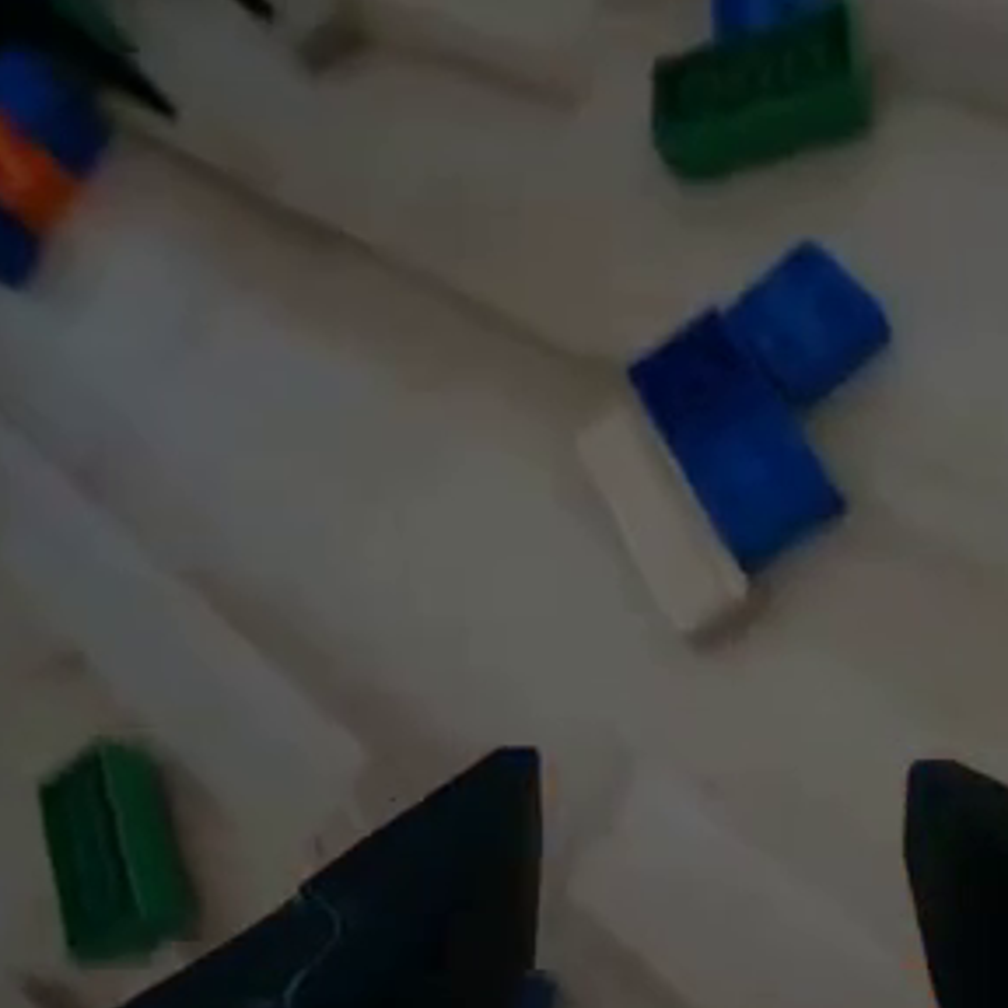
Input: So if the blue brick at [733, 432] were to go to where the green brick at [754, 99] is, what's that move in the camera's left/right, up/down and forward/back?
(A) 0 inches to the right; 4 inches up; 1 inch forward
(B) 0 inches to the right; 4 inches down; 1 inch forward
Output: A
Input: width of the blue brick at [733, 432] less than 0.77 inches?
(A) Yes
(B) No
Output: B
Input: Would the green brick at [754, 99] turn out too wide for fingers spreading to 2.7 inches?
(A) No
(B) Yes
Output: A
